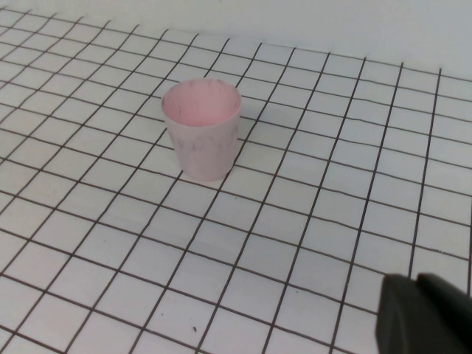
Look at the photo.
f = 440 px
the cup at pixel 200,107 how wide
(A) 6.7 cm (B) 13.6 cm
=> A
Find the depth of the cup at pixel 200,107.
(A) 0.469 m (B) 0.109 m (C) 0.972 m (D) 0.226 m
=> A
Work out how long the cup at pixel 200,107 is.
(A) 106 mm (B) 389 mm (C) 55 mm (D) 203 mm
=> A
